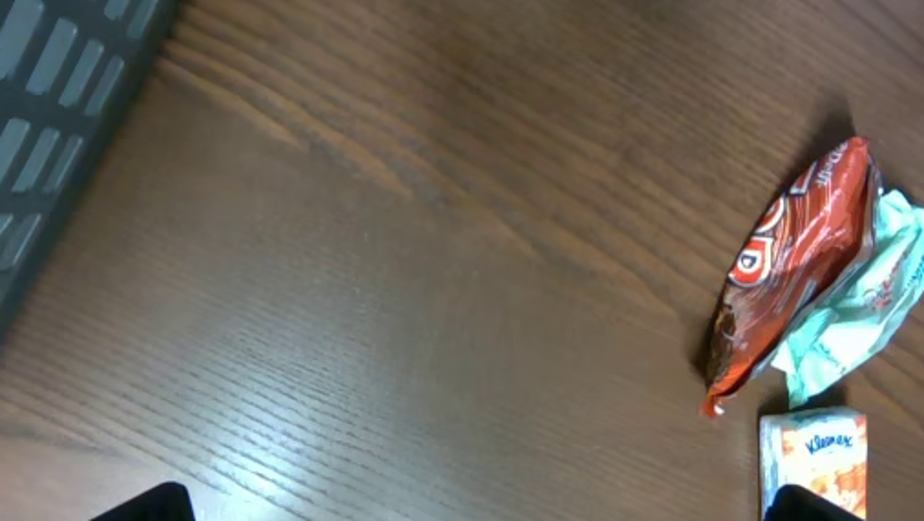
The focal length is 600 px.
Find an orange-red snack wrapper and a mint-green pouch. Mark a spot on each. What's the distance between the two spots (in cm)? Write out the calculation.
Orange-red snack wrapper: pixel (811, 240), depth ≈ 31.1 cm
Mint-green pouch: pixel (844, 328), depth ≈ 30.1 cm
Difference in the image plane ≈ 4.7 cm
Depth difference = 31.1 - 30.1 = 1.0 cm
Straight-line distance = sqrt(difference in the image plane^2 + depth difference^2) = sqrt(4.7^2 + 1.0^2) = 4.8 cm
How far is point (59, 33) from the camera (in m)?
0.219
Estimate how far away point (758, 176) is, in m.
0.333
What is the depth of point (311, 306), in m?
0.310
